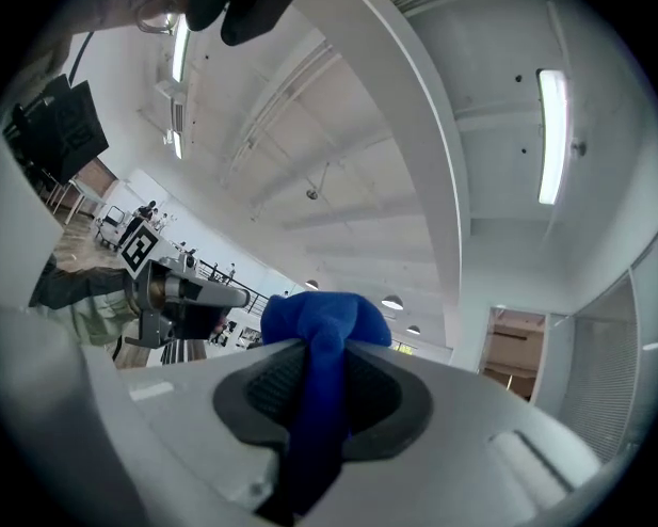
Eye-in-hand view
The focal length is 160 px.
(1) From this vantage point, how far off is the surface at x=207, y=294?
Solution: about 0.15 m
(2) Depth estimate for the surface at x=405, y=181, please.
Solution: about 2.00 m
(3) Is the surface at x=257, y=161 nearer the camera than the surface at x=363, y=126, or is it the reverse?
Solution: the surface at x=363, y=126
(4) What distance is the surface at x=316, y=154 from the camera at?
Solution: about 2.22 m
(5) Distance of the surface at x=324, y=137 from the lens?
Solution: about 1.94 m
